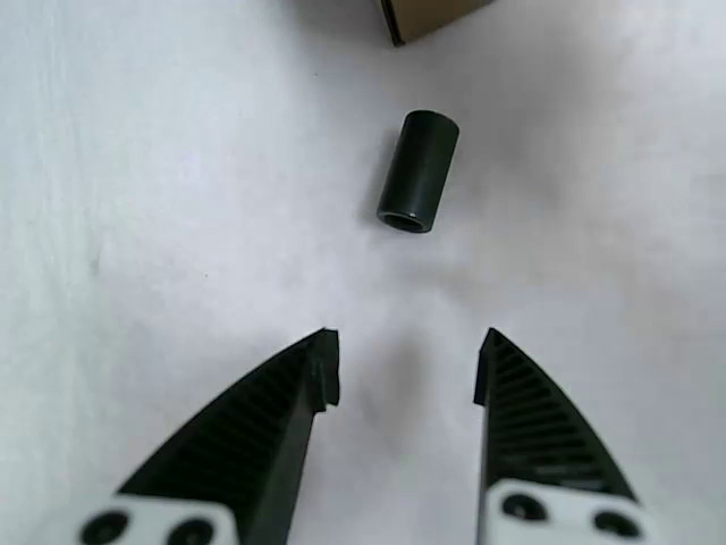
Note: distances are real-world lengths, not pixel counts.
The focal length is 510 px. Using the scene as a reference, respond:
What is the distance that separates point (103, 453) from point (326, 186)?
11.7cm

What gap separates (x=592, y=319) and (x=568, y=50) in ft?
0.300

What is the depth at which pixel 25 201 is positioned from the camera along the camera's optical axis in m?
0.212

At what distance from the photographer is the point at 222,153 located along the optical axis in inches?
7.66

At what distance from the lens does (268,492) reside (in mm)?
83

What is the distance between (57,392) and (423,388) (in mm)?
131

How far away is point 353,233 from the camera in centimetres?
17.3

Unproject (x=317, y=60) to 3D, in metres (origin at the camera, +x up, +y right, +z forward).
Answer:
(0.081, -0.018, 0.197)

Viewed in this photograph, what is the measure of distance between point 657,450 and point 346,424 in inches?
3.34

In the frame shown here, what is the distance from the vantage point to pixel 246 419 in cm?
9.9

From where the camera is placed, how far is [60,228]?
203mm

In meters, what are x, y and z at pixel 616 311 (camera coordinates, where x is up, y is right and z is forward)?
(-0.011, 0.072, 0.146)

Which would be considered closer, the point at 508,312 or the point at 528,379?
the point at 528,379

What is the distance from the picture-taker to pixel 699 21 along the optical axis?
0.165m

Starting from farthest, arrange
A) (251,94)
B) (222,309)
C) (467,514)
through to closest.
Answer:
(251,94), (222,309), (467,514)

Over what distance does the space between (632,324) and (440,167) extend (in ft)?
0.231

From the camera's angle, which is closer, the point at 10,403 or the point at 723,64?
the point at 723,64

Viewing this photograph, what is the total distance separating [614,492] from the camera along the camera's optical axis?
0.078 m

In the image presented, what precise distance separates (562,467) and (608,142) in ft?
0.375

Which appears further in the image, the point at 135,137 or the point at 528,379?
the point at 135,137

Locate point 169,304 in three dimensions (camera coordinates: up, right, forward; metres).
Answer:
(-0.011, -0.069, 0.182)

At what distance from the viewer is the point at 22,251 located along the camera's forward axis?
20.5cm

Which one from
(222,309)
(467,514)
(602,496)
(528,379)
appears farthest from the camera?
(222,309)
